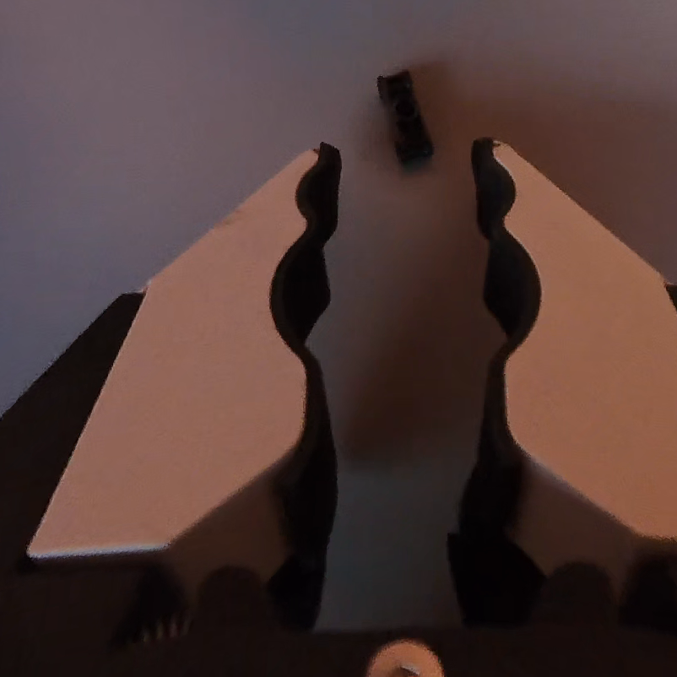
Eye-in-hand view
<question>Say which is more distant from the camera: pixel (80, 16) or pixel (543, 223). Tell me briefly.</question>
<answer>Probably pixel (80, 16).</answer>
<question>If I'm looking through this camera, how far away is pixel (152, 232), in millimeters? Roughly is fine. Tell me briefly.</question>
<answer>Roughly 161 millimeters.</answer>
<question>Quick one: depth of pixel (297, 295), in millimeters? Roughly is fine. Tell me briefly.</question>
<answer>Roughly 103 millimeters from the viewpoint.</answer>
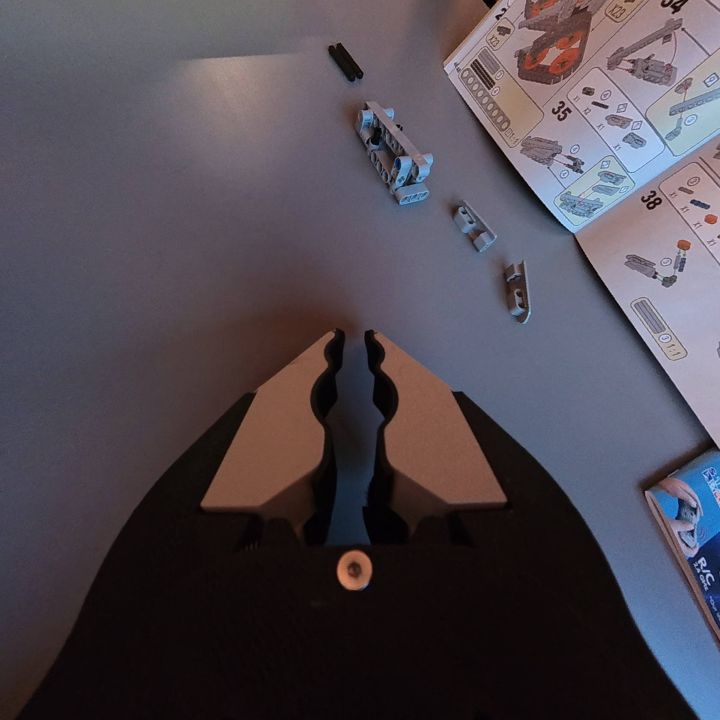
<question>Say which is more distant from the camera: the open instruction booklet @ (623, 136) or the grey table @ (156, 195). Tell me briefly.</question>
<answer>Probably the open instruction booklet.</answer>
<question>If I'm looking through this camera, how far away is the blue printed box @ (693, 545), in millimeters? Roughly is fine. Tell me briefly.</question>
<answer>Roughly 170 millimeters.</answer>
<question>Quick one: depth of the small grey connector @ (473, 226), in millimeters? Roughly is fine. Tell me briefly.</question>
<answer>Roughly 199 millimeters from the viewpoint.</answer>
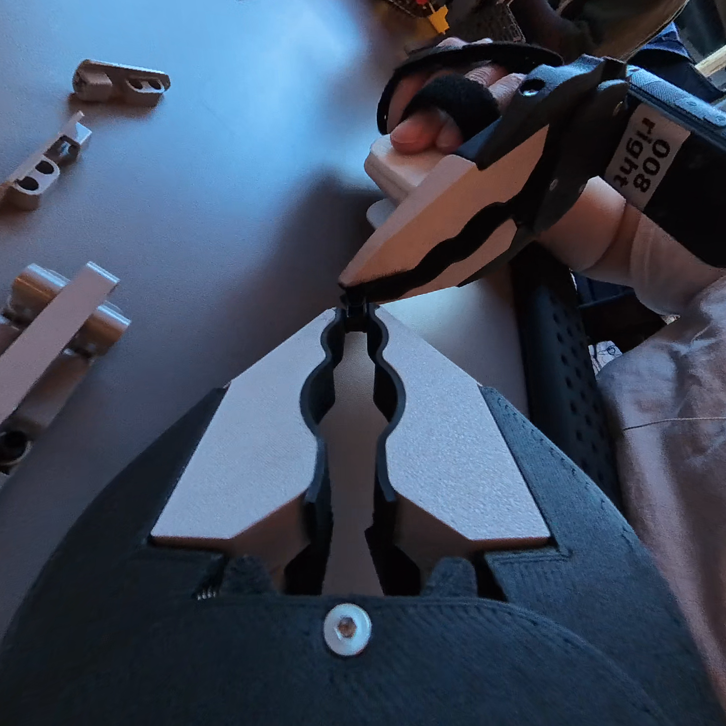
<question>If I'm looking through this camera, how far away is pixel (415, 98), in millimeters? Roughly is fine. Tell me briefly.</question>
<answer>Roughly 162 millimeters.</answer>
<question>Quick one: depth of the grey table @ (215, 136), in millimeters? Roughly is fine. Tell me briefly.</question>
<answer>Roughly 174 millimeters from the viewpoint.</answer>
